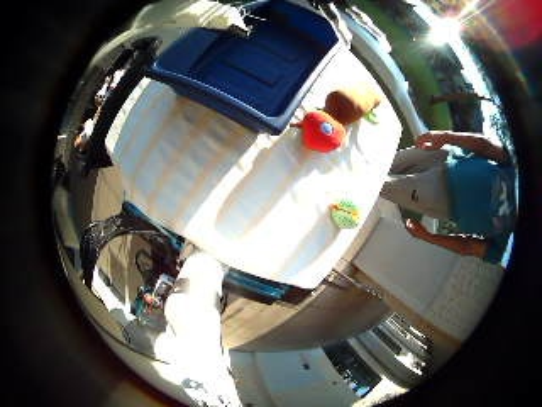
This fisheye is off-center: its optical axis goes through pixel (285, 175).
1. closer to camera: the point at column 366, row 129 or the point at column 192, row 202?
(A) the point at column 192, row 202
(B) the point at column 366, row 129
(A)
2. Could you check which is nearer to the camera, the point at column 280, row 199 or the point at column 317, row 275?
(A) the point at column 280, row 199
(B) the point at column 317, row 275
(A)
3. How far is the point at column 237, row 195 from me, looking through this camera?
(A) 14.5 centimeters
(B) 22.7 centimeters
(B)
